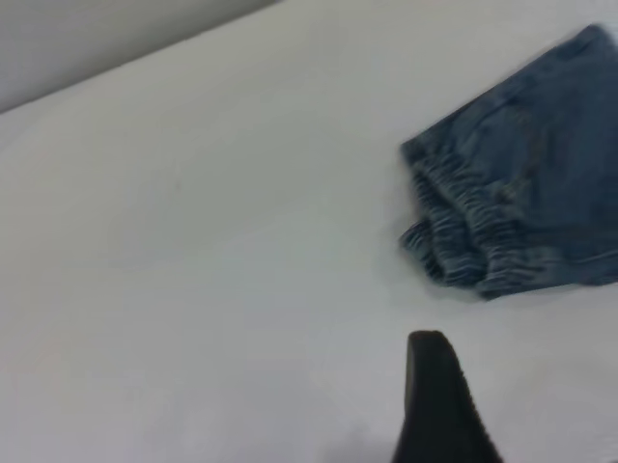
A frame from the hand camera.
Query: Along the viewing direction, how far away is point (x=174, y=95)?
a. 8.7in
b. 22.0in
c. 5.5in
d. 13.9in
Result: b.
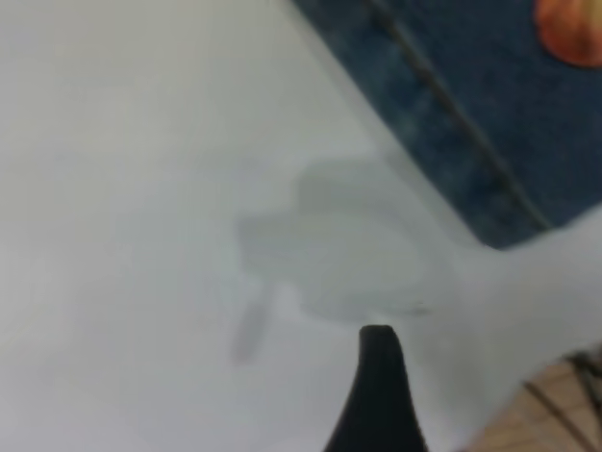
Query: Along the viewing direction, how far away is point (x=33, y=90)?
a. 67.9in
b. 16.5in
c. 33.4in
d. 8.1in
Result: d.
